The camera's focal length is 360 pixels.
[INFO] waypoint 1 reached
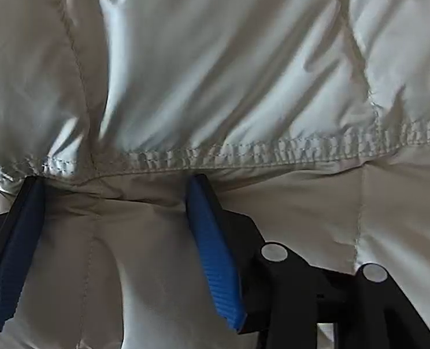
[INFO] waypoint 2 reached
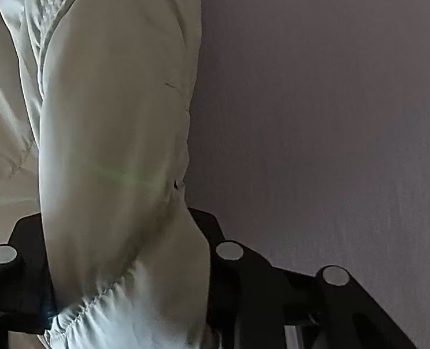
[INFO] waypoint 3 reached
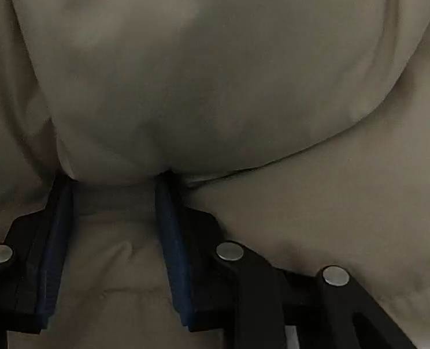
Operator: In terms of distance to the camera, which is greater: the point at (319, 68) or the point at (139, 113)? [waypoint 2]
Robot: The point at (319, 68)
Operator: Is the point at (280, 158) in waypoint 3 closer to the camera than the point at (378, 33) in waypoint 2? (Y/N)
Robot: Y
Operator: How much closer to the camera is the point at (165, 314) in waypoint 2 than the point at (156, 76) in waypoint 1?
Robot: 1.0 inches
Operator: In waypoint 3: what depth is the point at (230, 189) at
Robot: About 4.1 inches
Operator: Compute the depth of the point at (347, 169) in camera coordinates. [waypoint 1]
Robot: About 4.8 inches
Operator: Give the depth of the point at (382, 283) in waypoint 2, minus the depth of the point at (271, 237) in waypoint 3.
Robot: 1.9 inches
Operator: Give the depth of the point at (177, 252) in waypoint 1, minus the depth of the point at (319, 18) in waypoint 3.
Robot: 0.8 inches
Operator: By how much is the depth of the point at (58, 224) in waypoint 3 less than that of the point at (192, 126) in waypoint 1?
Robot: 0.9 inches
